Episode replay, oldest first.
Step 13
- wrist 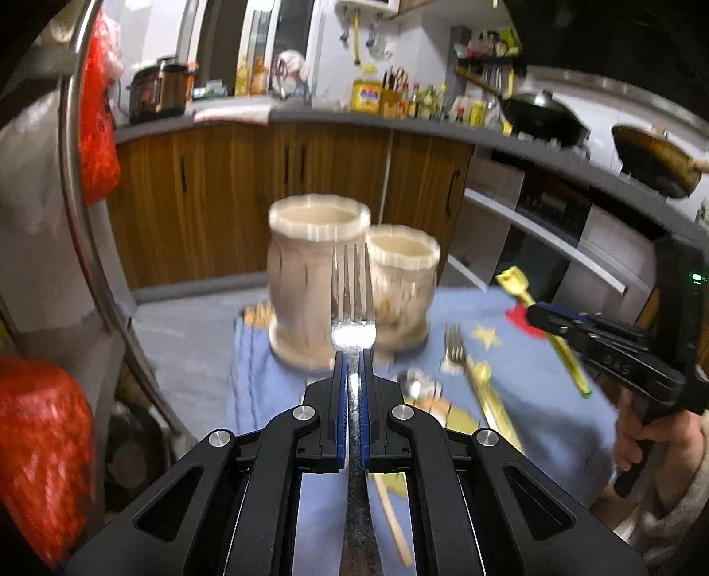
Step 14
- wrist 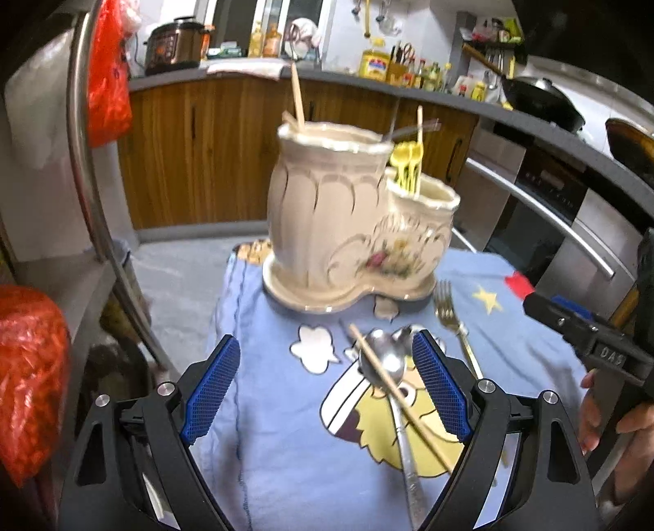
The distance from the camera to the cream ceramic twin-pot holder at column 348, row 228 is 0.16m.
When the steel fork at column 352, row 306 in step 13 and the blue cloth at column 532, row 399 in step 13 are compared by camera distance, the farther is the blue cloth.
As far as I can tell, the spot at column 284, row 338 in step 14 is 0.20m from the camera.
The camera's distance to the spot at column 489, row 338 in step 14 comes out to 0.23m.
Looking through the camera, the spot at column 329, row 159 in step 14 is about 0.14m away.
